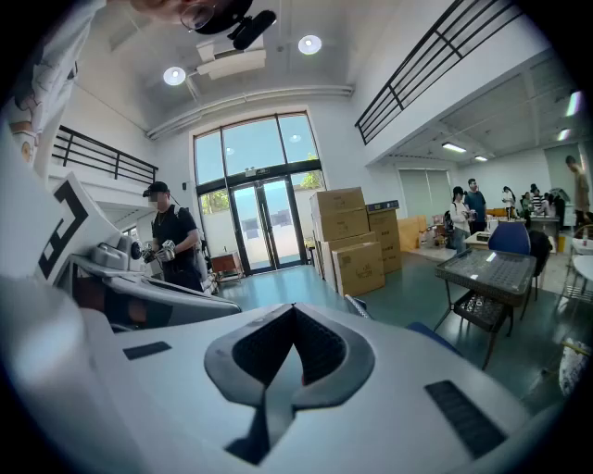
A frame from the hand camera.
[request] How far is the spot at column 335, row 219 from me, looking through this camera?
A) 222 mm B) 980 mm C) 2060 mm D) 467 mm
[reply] C)
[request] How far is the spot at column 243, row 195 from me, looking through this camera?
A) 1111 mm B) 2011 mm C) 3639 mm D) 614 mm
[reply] C)
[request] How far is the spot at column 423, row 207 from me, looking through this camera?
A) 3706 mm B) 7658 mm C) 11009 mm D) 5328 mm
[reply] A)
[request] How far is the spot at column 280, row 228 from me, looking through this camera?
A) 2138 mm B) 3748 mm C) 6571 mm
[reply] B)
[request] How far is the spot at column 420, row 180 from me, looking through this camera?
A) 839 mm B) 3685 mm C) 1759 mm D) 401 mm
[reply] B)
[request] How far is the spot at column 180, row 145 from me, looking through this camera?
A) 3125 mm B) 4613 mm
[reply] A)
